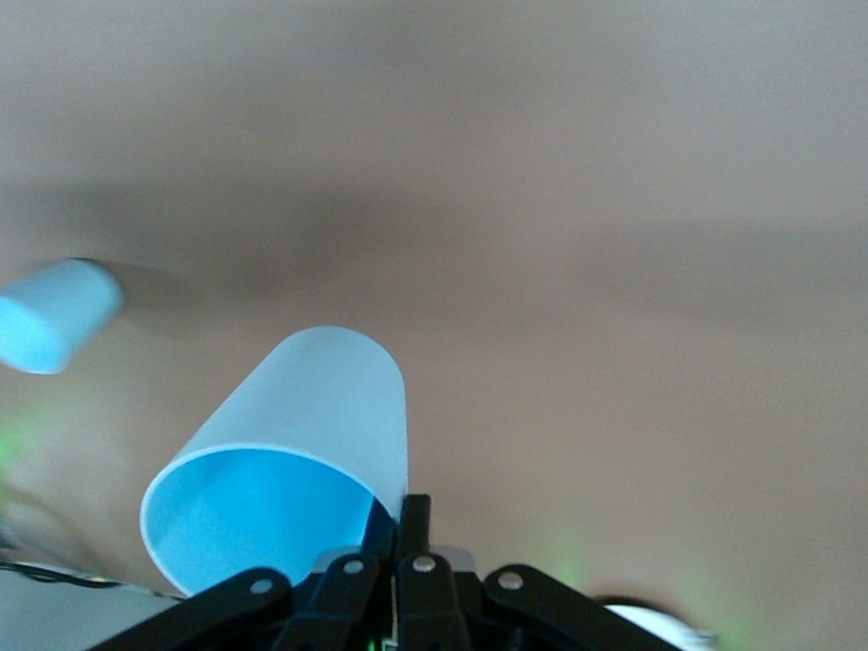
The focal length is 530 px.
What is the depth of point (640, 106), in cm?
29.6
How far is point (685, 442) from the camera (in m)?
0.429
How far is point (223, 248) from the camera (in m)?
0.423
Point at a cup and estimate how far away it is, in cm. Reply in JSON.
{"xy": [278, 480], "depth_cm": 19.7}
